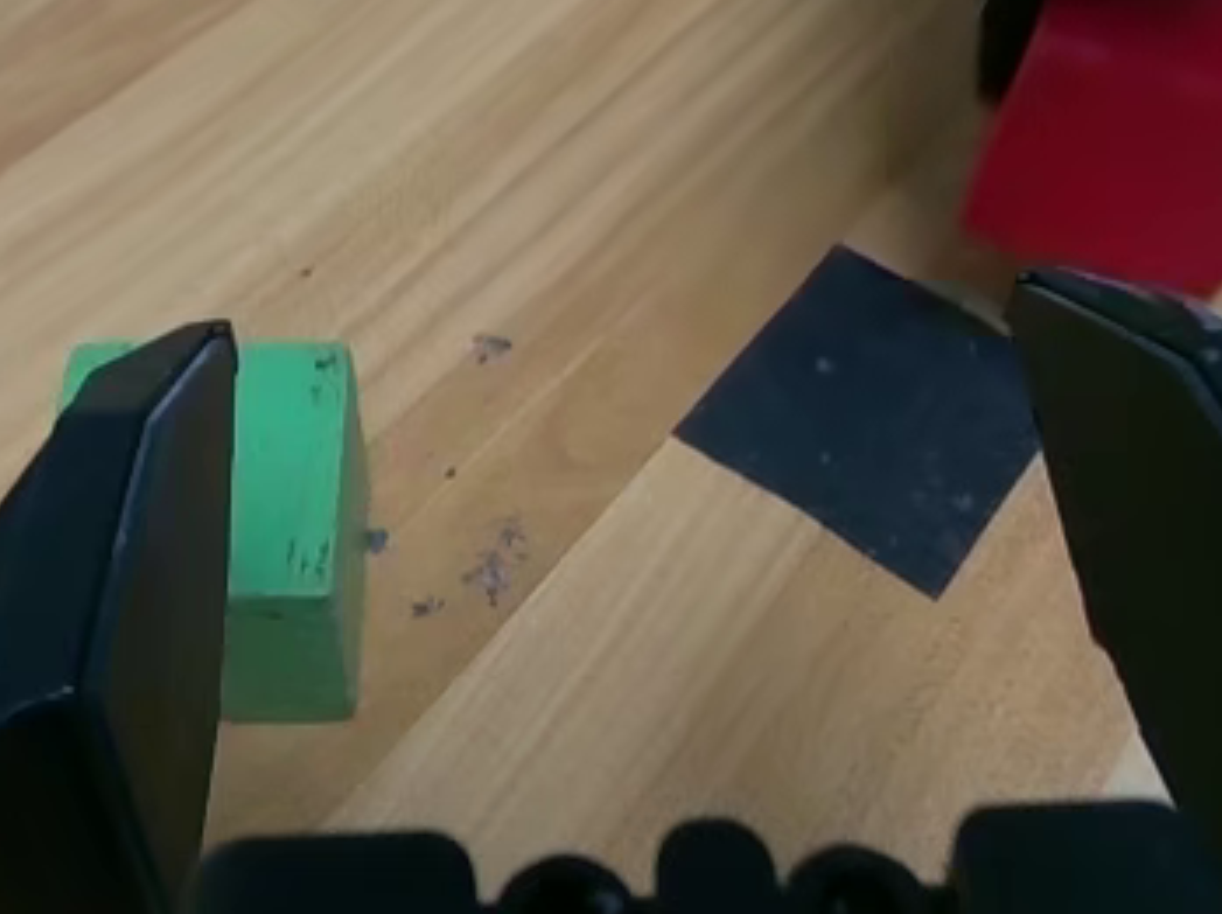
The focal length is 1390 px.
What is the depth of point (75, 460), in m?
0.096
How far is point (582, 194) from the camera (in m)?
0.263
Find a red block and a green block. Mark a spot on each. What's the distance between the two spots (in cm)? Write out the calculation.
Red block: at (1160, 120), depth ≈ 19.5 cm
Green block: at (295, 474), depth ≈ 17.8 cm
Difference in the image plane ≈ 13.0 cm
Depth difference = 19.5 - 17.8 = 1.7 cm
Total distance = √(difference in the image plane² + depth difference²) = √(13.0² + 1.7²) = 13.1 cm
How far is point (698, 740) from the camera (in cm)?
19.5
